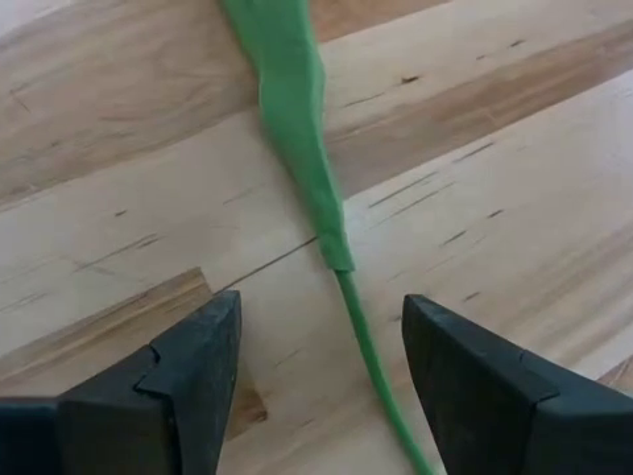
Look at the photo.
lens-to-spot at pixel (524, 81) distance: 148 millimetres
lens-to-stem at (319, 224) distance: 117 millimetres
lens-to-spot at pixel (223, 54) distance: 116 millimetres
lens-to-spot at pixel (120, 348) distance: 102 millimetres
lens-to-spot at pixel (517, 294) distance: 140 millimetres
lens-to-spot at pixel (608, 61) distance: 161 millimetres
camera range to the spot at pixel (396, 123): 131 millimetres
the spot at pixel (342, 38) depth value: 128 millimetres
